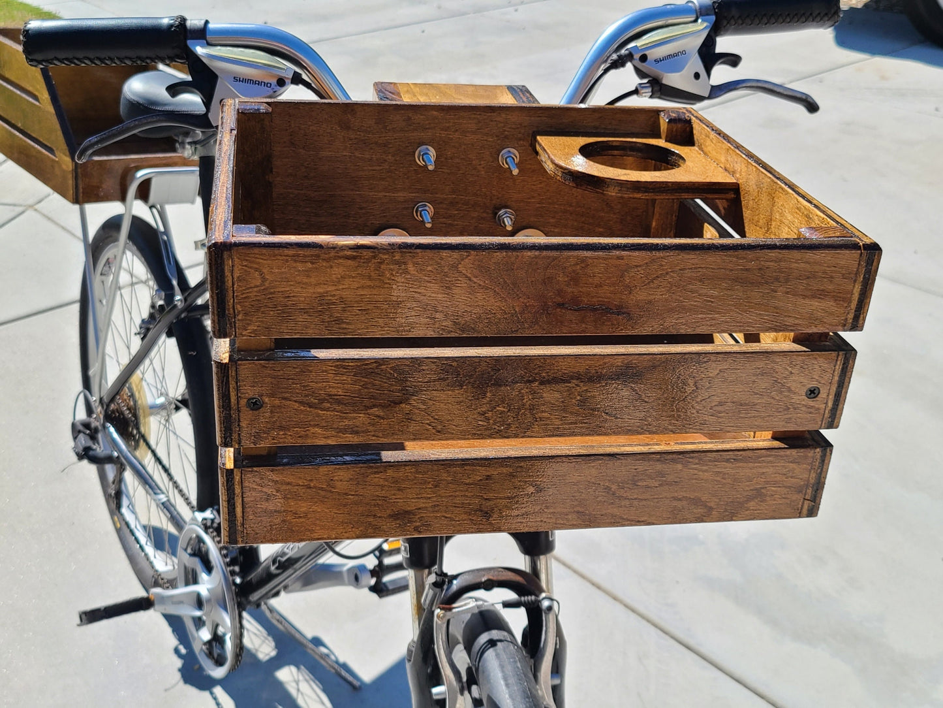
- Depth estimate for the wooden crate at (515, 320), please.
- Approximately 79.3 cm.
- Quick one: depth of the brake lever at (766, 90)?
- Roughly 103.9 cm from the viewpoint.
- please estimate depth for the wood slat at (540, 286)
- Around 78.5 cm.
- need distance the brake lever at (766, 90) to the wood slat at (540, 286)
- Approximately 35.3 cm.
- Let me know the depth of the black handlebar grip at (110, 40).
- The camera is 98.7 cm from the black handlebar grip at (110, 40).
